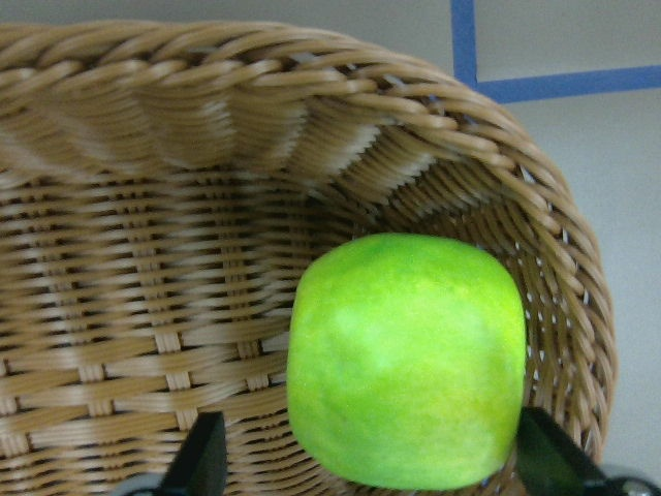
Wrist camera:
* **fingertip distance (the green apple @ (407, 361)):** 3.6 centimetres
